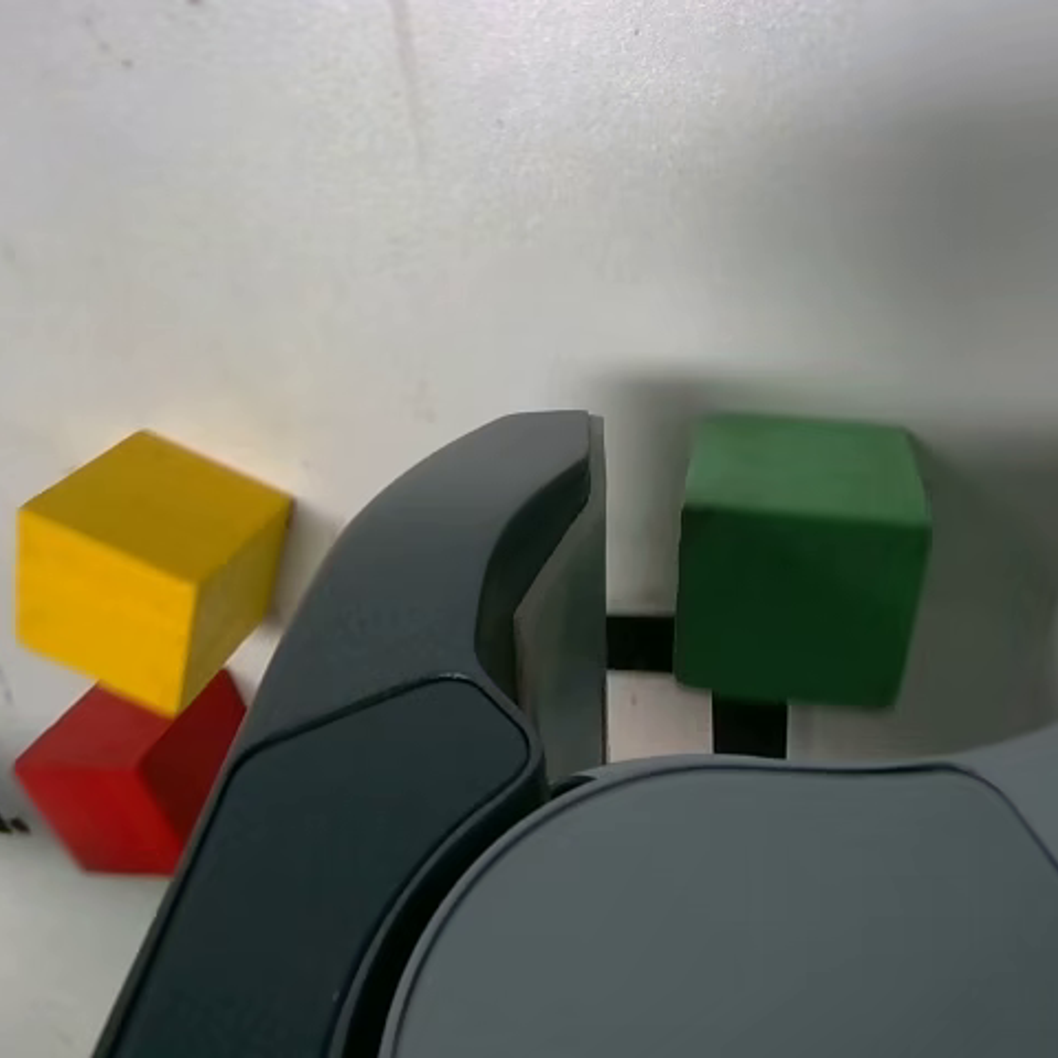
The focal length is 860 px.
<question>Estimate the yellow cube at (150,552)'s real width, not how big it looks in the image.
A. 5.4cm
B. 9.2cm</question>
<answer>A. 5.4cm</answer>
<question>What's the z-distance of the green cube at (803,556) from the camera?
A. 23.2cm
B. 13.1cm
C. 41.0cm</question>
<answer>B. 13.1cm</answer>
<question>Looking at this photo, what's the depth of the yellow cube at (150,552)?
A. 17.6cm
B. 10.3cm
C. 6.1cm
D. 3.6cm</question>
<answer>A. 17.6cm</answer>
